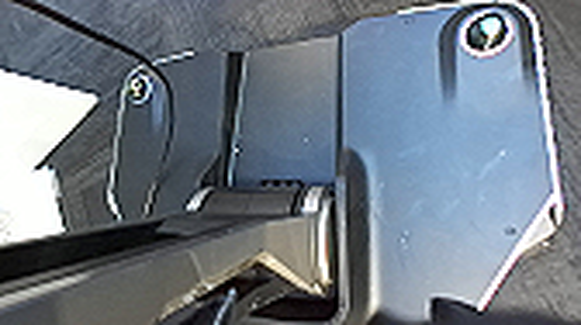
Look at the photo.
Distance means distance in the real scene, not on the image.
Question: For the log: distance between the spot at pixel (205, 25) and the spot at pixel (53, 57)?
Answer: 65.0 cm.

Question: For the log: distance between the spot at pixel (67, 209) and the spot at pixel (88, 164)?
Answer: 18.2 cm.

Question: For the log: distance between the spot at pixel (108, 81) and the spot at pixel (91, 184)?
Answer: 34.2 cm.

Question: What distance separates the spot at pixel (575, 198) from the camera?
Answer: 55.9 cm.

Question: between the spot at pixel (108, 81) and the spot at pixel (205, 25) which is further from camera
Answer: The spot at pixel (108, 81).

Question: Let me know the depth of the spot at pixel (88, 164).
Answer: 99.5 cm.

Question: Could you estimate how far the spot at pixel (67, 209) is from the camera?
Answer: 102.6 cm.

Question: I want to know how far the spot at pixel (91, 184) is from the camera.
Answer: 98.6 cm.

